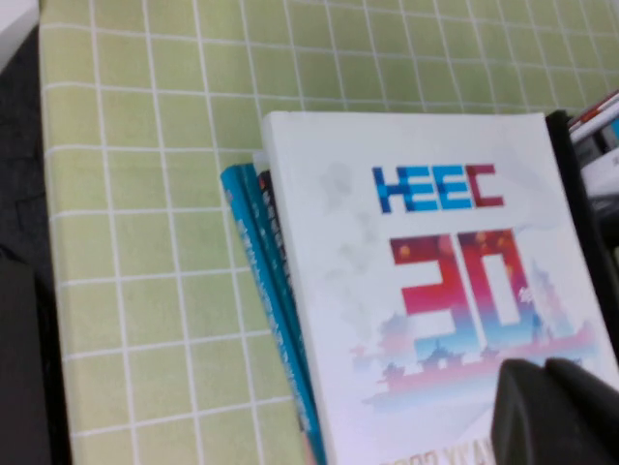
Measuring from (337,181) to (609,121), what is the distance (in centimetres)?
21.9

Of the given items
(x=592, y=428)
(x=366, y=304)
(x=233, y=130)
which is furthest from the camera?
(x=233, y=130)

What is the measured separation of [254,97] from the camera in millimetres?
499

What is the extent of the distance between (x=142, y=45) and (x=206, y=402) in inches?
11.37

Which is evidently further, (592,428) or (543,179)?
(543,179)

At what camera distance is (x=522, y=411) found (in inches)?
3.68

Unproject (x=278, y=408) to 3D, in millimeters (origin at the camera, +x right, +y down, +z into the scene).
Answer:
(-17, 120, 417)

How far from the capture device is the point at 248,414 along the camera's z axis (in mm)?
409

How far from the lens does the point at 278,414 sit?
1.364ft

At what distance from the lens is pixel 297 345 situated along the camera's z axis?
385 millimetres

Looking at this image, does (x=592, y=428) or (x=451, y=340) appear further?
(x=451, y=340)

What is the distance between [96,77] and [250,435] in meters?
0.293

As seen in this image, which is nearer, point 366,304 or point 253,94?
point 366,304

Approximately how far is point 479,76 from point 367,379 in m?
0.378

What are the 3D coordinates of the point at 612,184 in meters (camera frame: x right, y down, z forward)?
(0.234, -0.041, 0.444)

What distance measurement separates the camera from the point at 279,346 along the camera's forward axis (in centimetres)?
39.5

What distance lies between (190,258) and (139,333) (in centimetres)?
6.5

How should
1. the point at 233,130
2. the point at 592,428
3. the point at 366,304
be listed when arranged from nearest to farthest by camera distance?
the point at 592,428, the point at 366,304, the point at 233,130

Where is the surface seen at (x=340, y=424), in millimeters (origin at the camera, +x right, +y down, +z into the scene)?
(21, 99, 315)

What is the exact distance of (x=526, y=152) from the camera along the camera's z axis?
17.12 inches

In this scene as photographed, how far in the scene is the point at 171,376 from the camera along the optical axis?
1.314 ft

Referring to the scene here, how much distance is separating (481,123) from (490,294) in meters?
0.130

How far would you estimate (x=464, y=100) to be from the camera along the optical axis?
22.46 inches
